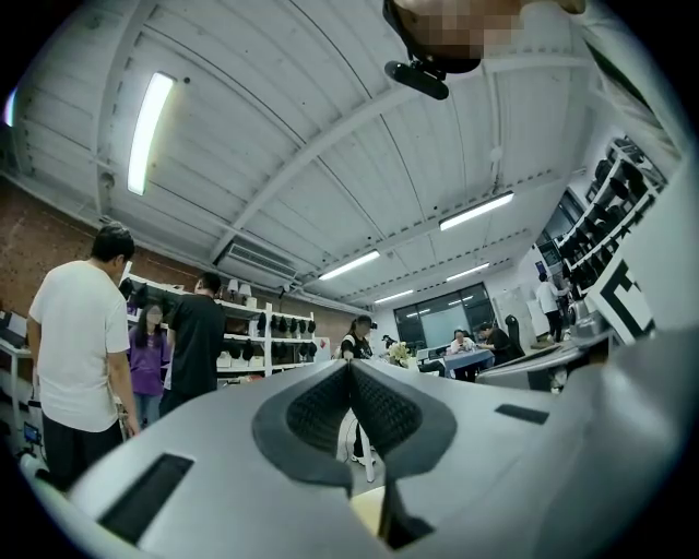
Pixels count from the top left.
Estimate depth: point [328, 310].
4.93 meters
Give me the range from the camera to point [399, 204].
2.25 meters
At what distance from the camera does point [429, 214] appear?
2.47 meters
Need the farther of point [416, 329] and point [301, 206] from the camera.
point [416, 329]
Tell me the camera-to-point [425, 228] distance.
2.59 meters
